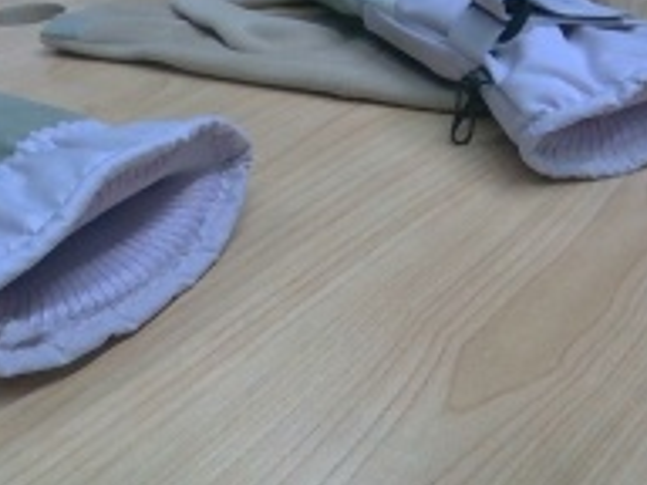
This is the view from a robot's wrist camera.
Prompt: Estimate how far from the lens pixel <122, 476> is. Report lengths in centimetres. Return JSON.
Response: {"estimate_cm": 15.9}

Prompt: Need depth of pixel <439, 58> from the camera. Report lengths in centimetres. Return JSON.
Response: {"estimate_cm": 31.2}

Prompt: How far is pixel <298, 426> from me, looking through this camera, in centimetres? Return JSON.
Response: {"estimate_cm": 17.4}

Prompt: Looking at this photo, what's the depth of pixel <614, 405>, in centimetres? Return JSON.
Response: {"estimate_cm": 18.2}

